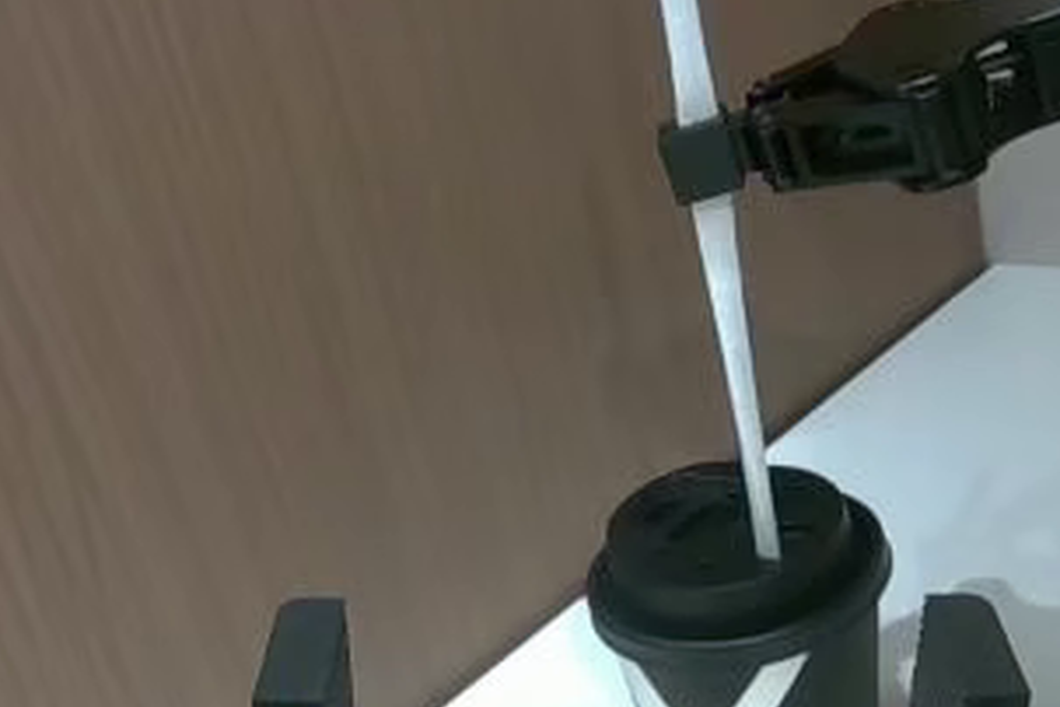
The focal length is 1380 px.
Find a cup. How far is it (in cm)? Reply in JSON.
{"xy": [746, 659], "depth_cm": 37.6}
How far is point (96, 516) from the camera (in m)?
0.428
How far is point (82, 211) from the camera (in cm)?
41.4
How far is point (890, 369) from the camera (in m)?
0.753
